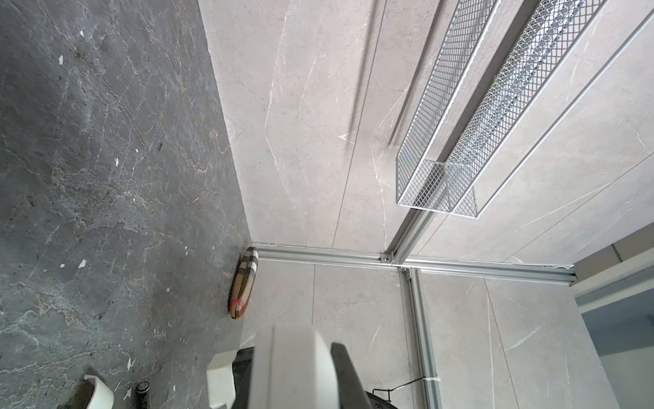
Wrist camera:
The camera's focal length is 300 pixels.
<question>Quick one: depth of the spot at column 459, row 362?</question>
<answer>82.8 centimetres</answer>
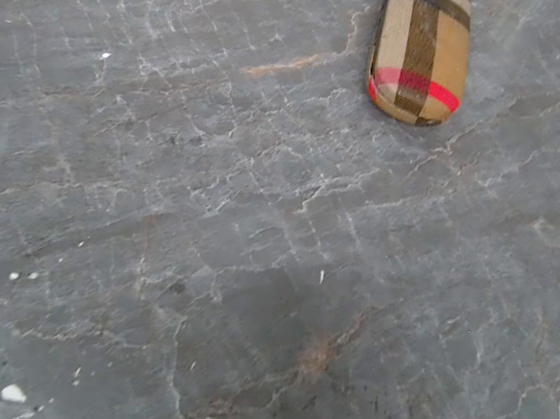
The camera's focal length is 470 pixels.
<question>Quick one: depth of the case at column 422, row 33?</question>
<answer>28.4 centimetres</answer>
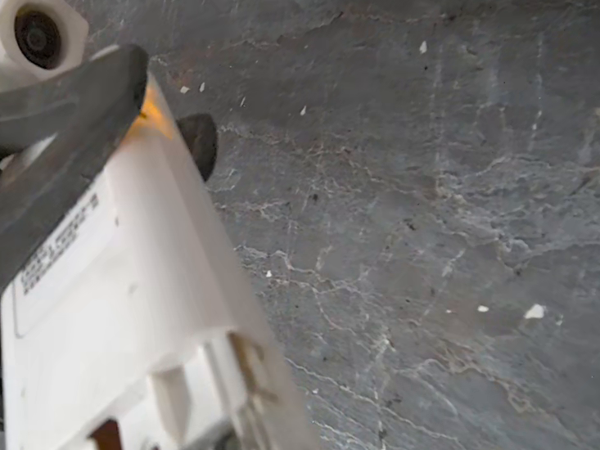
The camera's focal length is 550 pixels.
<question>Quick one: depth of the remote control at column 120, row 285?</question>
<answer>8.5 centimetres</answer>
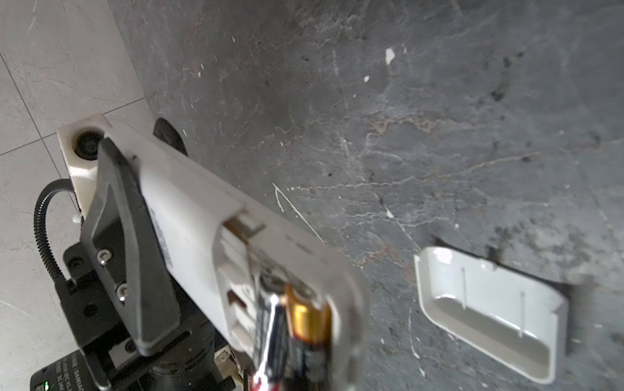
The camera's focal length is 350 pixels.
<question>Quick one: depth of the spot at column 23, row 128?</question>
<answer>48.2 centimetres</answer>
